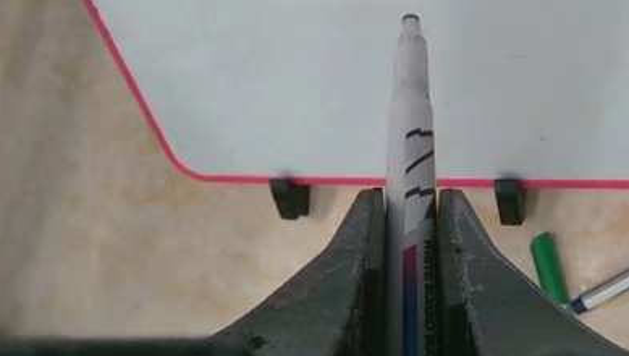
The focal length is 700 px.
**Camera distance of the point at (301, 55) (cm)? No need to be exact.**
The camera is 41 cm from the point at (301, 55).

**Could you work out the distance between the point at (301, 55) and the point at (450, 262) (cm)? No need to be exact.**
roughly 32 cm

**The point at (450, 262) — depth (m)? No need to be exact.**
Somewhere near 0.10 m.

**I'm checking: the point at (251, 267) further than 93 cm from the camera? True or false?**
False.

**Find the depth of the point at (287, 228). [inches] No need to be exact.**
It's 20 in away.

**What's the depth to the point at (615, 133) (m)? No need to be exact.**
That's 0.35 m.

